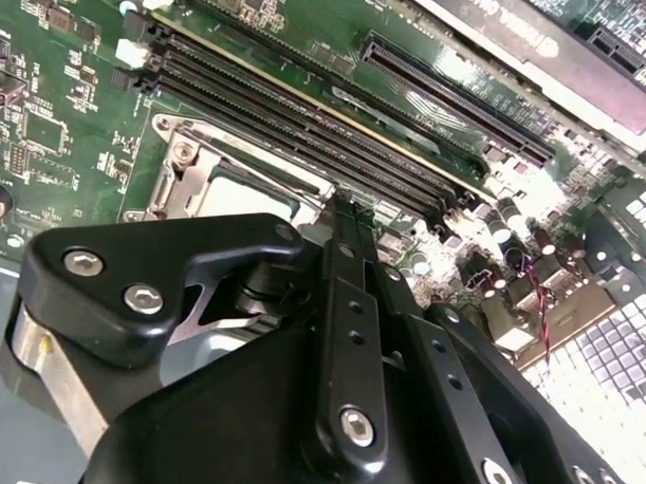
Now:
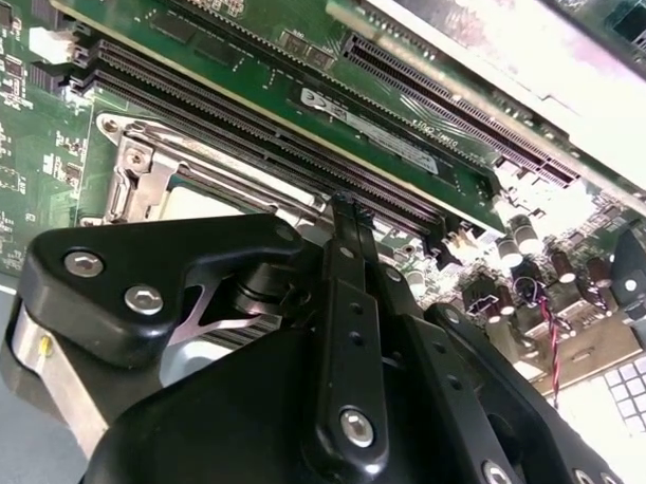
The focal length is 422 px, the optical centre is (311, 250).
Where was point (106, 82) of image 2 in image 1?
[167, 86]
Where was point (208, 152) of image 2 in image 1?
[245, 147]
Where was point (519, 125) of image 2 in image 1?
[509, 80]
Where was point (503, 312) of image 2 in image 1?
[497, 285]
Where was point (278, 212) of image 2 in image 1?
[303, 200]
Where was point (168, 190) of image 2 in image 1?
[209, 181]
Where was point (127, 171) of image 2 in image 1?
[173, 165]
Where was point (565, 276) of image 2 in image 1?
[546, 247]
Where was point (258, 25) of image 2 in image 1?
[294, 39]
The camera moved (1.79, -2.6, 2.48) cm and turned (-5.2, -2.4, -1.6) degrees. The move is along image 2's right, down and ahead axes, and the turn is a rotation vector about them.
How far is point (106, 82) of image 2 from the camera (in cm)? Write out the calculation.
Same point in image 1: (167, 86)
Lens distortion: small
With the camera's turn undone = (167, 86) rotated by (5.2, 2.4, 1.6) degrees = (186, 39)
Disparity in x = 186 − 106 = 80 px
Pixels from centre = 186 − 311 = -125 px
Depth = (focal length × move right − pixels from centre × move ahead) ÷ disparity = (422 × 1.79 − (-125) × 2.48) ÷ 80 = (755.38 − (-310)) ÷ 80 = 1065.38 ÷ 80 = 13.3 cm
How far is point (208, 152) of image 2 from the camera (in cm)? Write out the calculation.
Same point in image 1: (245, 147)
Lens distortion: small
With the camera's turn undone = (245, 147) rotated by (5.2, 2.4, 1.6) degrees = (265, 104)
Disparity in x = 265 − 208 = 57 px
Pixels from centre = 265 − 311 = -46 px
Depth = (focal length × move right − pixels from centre × move ahead) ÷ disparity = (422 × 1.79 − (-46) × 2.48) ÷ 57 = (755.38 − (-114.08)) ÷ 57 = 869.46 ÷ 57 = 15.3 cm
